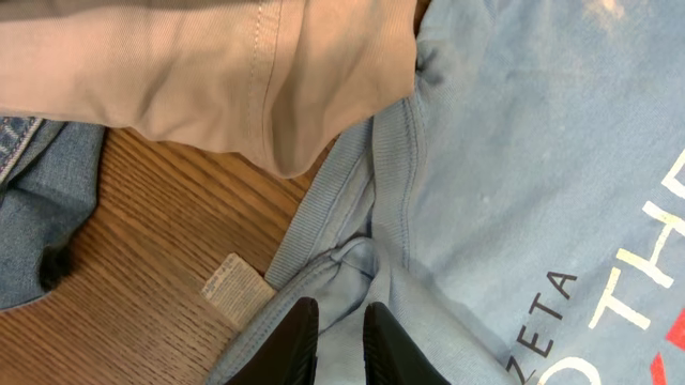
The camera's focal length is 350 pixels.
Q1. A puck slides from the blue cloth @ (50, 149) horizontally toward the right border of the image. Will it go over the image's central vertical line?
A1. yes

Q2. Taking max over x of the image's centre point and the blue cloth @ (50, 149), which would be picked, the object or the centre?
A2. the centre

